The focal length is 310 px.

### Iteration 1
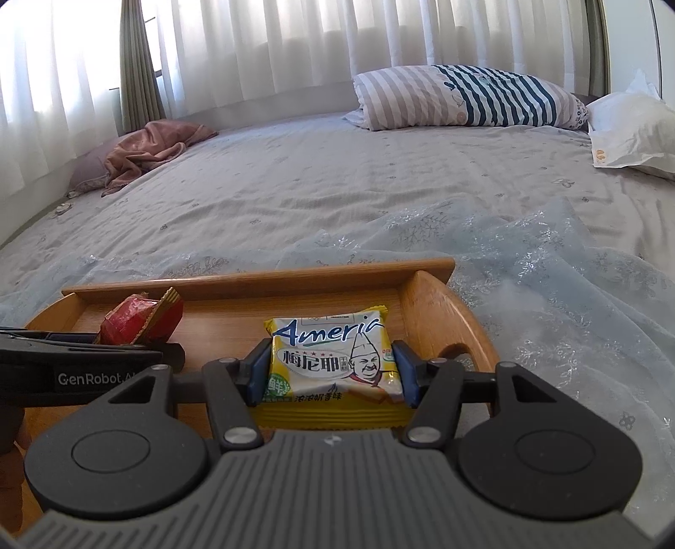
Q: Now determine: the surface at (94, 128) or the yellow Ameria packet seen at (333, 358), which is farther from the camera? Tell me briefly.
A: It's the surface at (94, 128).
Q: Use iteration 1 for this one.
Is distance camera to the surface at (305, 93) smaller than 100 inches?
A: yep

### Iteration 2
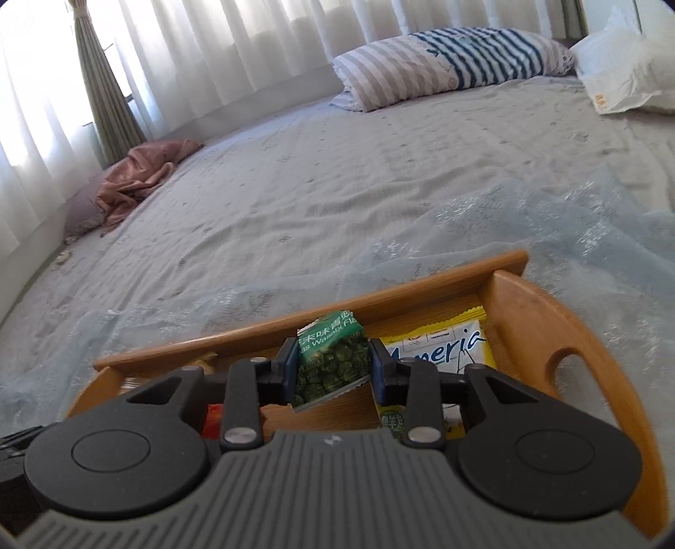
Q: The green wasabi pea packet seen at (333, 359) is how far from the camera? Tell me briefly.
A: Around 4.9 inches.
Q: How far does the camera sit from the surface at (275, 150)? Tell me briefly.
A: 28.2 inches, roughly.
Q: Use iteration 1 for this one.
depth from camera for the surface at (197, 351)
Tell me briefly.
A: It's about 7.5 inches away.
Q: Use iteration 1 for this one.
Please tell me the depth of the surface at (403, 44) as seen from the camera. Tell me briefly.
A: Looks like 43.5 inches.

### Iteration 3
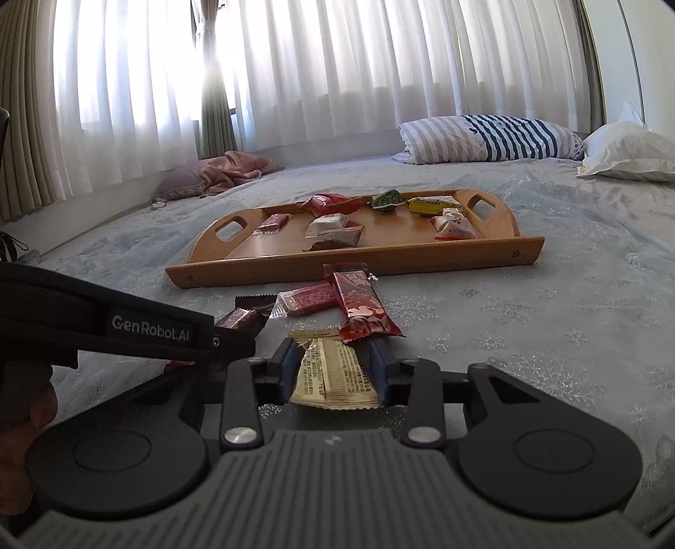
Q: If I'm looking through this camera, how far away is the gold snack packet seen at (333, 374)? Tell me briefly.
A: 5.2 inches.
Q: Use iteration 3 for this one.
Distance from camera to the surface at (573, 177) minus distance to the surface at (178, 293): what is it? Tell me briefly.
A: Approximately 17.0 inches.

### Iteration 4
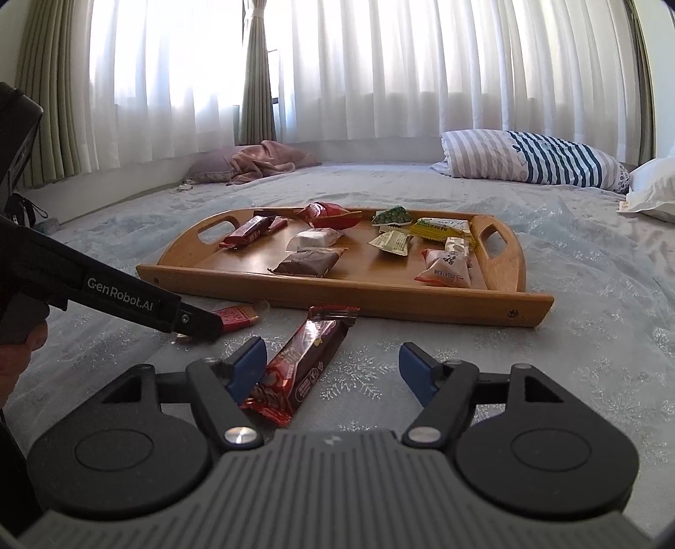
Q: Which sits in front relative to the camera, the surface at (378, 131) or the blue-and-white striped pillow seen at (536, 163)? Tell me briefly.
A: That's the blue-and-white striped pillow seen at (536, 163).
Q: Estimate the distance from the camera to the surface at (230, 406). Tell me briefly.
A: Maybe 2.7 inches.
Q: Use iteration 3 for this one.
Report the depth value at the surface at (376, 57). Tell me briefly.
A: That's 57.3 inches.
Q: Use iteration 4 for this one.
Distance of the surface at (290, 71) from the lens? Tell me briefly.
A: Roughly 63.3 inches.
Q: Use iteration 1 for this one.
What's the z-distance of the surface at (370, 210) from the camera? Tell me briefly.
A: The surface at (370, 210) sits about 13.4 inches away.
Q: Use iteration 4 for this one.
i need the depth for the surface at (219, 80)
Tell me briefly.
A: It's about 54.5 inches away.
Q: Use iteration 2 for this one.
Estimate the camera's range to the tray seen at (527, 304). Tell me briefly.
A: It's about 6.0 inches away.
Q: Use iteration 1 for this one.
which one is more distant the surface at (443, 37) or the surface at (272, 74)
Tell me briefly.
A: The surface at (272, 74) is farther.
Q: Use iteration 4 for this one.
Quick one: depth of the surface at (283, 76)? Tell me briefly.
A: I'd say 64.0 inches.
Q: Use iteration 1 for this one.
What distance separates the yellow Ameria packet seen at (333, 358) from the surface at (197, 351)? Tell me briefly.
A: Looks like 4.3 inches.
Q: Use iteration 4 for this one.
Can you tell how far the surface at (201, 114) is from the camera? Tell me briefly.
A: The surface at (201, 114) sits about 52.2 inches away.
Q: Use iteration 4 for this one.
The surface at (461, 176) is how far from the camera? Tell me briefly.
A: Roughly 41.8 inches from the viewpoint.
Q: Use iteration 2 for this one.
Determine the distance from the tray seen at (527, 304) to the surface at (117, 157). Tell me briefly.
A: Best guess: 62.5 inches.
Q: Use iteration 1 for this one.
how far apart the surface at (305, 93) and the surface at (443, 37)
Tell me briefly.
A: I get 27.3 inches.
